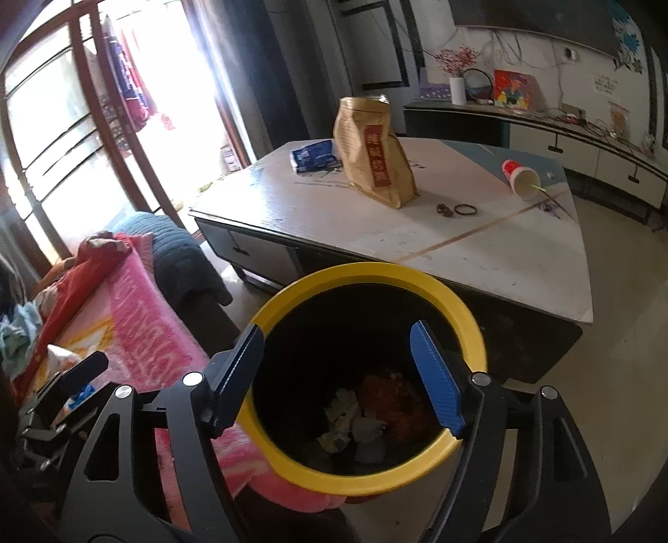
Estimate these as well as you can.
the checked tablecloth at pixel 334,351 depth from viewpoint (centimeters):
Not in view
yellow-rimmed bin pixel:
467,318
distance from camera to the red-and-white paper cup (centimeters):
45.8
